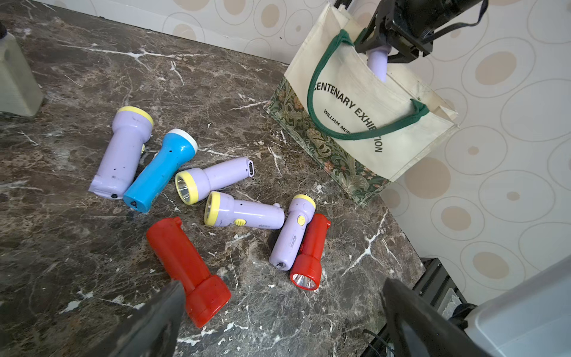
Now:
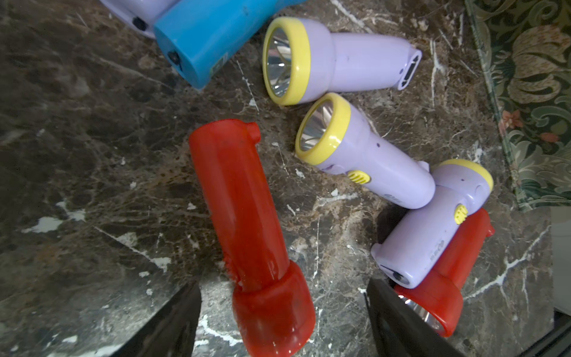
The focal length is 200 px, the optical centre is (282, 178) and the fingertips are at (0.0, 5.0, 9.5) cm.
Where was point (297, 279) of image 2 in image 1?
[215, 278]
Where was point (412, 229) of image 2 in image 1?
[280, 237]
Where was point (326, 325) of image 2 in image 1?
[253, 314]
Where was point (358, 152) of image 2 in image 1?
[231, 211]
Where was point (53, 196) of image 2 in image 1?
[75, 289]
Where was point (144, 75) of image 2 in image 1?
[116, 216]
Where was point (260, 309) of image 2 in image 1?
[197, 296]
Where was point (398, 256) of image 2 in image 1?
[276, 253]
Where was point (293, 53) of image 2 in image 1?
[186, 184]
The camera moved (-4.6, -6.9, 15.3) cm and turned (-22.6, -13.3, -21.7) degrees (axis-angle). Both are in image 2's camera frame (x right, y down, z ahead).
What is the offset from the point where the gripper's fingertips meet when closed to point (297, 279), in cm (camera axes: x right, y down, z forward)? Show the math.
Same point in image 1: (215, 278)
Lens distortion: small
Corrected for the turn = (215, 278) rotated by (22.6, 13.3, 21.7) degrees = (253, 172)
Shift in y = 172 - 279 = -107 px
Pixels from centre = 172 - 178 = -6 px
Depth = (focal length * move down - pixels from centre * move ahead) / shift = (200 * (-6.9) - (-6) * 15.3) / (-107) = (-1380 - (-91.8)) / (-107) = -1288.2 / (-107) = 12.0 cm
Right of the camera: about 0.9 cm
Down from the camera: about 5.7 cm
Offset = (right, down, depth) - fingertips = (0.9, 5.7, 12.0) - (0.0, 5.0, 9.5) = (0.9, 0.7, 2.5) cm
Between the fingers? no
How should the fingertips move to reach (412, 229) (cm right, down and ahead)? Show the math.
Same point in image 1: (280, 237)
Lens distortion: small
Corrected for the turn = (280, 237) rotated by (22.6, 13.3, 21.7) degrees = (319, 162)
Shift in x = 319 - 412 = -93 px
Pixels from centre = 319 - 282 = 37 px
Depth = (focal length * move right - pixels from centre * move ahead) / shift = (200 * (-4.6) - 37 * 15.3) / (-93) = (-920 - 566.1) / (-93) = -1486.1 / (-93) = 16.0 cm
Right of the camera: about 10.4 cm
Down from the camera: about 3.8 cm
Offset = (right, down, depth) - fingertips = (10.4, 3.8, 16.0) - (0.0, 5.0, 9.5) = (10.4, -1.2, 6.5) cm
Between the fingers? no
